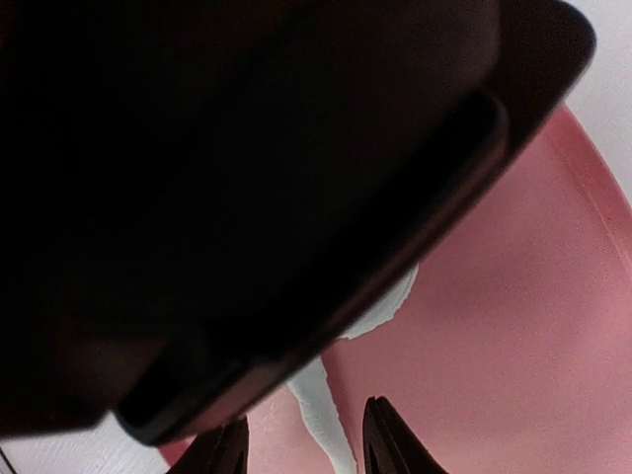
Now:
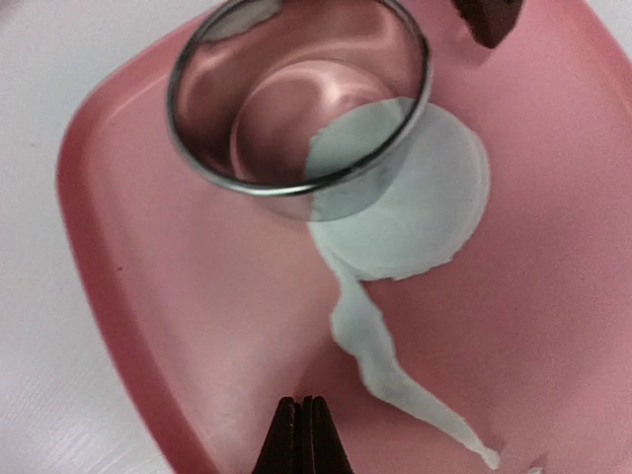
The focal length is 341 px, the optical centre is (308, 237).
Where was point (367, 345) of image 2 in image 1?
[318, 405]
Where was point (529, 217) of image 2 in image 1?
[455, 297]
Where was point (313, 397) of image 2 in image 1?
on the gripper
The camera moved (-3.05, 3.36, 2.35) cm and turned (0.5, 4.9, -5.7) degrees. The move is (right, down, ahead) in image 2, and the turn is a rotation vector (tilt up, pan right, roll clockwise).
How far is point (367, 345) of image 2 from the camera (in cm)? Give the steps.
Same point in image 1: (318, 405)
Lens distortion: too large to triangulate
Depth ≈ 9.6 cm
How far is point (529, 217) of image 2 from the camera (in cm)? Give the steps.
Same point in image 1: (455, 297)
Lens distortion: too large to triangulate
Depth ≈ 9.3 cm
